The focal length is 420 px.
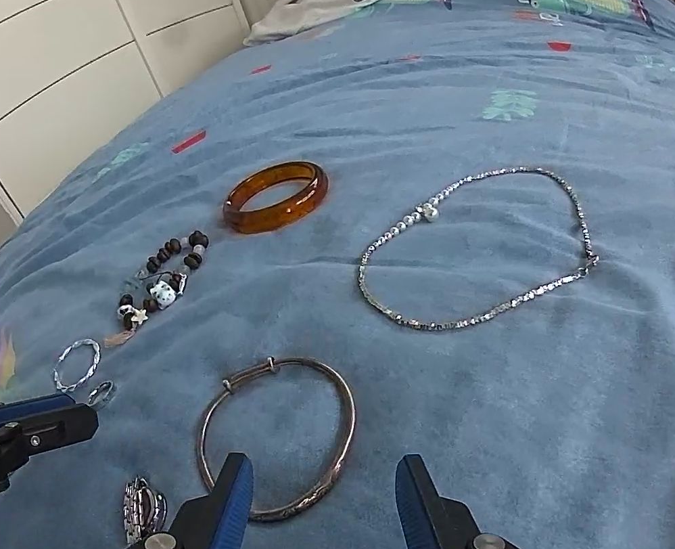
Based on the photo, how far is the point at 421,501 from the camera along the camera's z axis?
81 millimetres

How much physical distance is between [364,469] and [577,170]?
23.2 cm

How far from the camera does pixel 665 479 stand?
0.309 ft

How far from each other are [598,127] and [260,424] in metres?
0.34

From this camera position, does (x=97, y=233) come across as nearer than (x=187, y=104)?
Yes

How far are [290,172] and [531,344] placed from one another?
21.3cm

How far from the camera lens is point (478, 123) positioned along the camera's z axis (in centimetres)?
31.6

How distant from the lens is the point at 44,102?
3.168ft

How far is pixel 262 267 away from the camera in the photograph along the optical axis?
0.23 metres

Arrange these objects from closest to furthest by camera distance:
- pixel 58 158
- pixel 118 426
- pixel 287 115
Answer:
pixel 118 426 → pixel 287 115 → pixel 58 158

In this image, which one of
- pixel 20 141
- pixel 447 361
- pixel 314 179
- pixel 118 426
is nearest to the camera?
pixel 447 361

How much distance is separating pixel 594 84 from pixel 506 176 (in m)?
0.27

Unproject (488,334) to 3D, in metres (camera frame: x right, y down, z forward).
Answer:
(0.061, 0.022, 0.158)

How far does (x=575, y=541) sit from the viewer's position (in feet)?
0.30

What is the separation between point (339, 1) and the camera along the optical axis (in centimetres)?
111.4

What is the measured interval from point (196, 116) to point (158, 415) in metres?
0.52

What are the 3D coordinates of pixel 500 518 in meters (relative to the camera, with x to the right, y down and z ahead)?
(0.051, 0.072, 0.104)

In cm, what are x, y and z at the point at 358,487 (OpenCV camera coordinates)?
(0.7, 7.1, 12.7)

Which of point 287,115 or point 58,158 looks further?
point 58,158

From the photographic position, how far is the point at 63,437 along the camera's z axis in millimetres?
157

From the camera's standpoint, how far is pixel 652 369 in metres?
0.13

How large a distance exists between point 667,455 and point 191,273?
10.45 inches

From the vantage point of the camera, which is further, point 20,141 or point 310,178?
point 20,141
